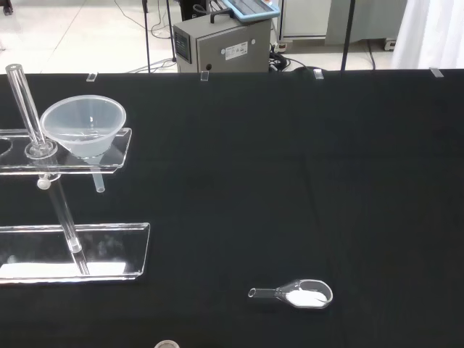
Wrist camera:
To slide the funnel at (83,128) toward the scoop at (297,294), which way do I push it, right or left, from the camera's view?
1: right
2: left
1

Coming at the scoop at (297,294) from the same side as the funnel at (83,128): is that the right or left in the camera image?
1: right
2: left
2

